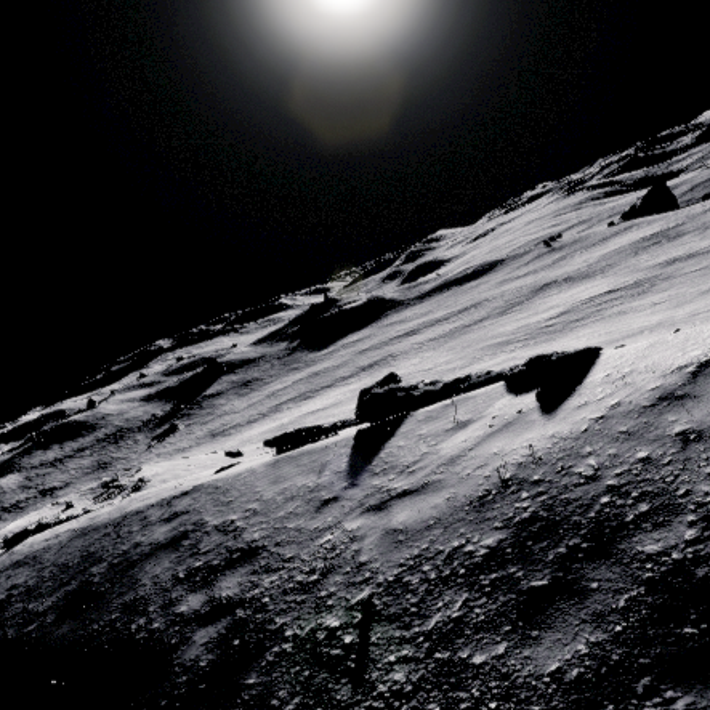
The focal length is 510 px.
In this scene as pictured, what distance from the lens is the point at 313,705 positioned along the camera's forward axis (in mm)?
3791

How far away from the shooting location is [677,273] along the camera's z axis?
1938 inches

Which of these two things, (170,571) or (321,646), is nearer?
(321,646)

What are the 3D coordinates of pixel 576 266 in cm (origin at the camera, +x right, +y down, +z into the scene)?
(3440, -1357, 8077)

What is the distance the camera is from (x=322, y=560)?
5.60 m

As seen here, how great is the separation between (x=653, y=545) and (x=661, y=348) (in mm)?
3205

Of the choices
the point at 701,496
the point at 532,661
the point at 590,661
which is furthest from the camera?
the point at 701,496

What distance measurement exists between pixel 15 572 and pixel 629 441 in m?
13.4

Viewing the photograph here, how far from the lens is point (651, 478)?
3.92 meters

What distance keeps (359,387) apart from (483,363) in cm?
1917

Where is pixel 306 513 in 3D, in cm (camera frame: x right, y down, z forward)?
(-68, 226, 722)

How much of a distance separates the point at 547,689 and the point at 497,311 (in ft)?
236

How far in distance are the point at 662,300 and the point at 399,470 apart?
137ft

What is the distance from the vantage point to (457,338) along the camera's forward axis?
212ft

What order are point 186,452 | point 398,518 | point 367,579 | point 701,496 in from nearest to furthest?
point 701,496 < point 367,579 < point 398,518 < point 186,452

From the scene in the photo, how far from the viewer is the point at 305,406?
63.0 m

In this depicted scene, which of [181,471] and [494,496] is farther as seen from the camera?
[181,471]

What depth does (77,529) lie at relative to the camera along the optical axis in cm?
1281

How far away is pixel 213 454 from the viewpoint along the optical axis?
124 feet

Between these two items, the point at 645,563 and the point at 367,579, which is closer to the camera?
the point at 645,563

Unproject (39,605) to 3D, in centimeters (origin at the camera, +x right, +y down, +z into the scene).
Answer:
(-565, 449, 899)

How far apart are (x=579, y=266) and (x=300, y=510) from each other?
81.7m

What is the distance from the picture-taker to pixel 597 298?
52.5 m
